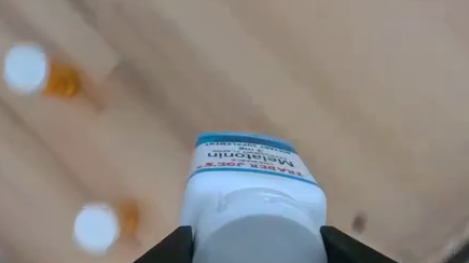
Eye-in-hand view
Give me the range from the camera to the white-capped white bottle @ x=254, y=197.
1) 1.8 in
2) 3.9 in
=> 2
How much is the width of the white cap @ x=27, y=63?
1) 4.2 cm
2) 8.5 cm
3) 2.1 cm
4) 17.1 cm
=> 1
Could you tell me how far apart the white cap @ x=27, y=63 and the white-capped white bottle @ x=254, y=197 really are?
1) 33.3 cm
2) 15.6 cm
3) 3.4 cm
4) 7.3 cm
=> 1
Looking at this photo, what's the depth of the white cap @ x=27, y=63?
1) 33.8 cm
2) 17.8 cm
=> 1
